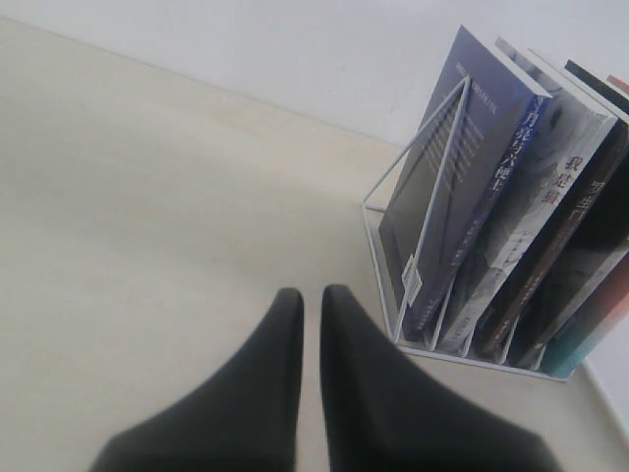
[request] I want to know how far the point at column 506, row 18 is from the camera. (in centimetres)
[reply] Roughly 60cm from the viewpoint.
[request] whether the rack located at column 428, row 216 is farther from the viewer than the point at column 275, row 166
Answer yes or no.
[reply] No.
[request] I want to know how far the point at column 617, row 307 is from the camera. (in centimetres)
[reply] Close to 36cm.
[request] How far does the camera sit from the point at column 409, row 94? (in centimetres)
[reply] Estimated at 67cm.
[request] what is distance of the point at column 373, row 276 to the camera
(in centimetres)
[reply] About 45cm from the camera.
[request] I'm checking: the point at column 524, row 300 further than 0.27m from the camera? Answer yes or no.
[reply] Yes.
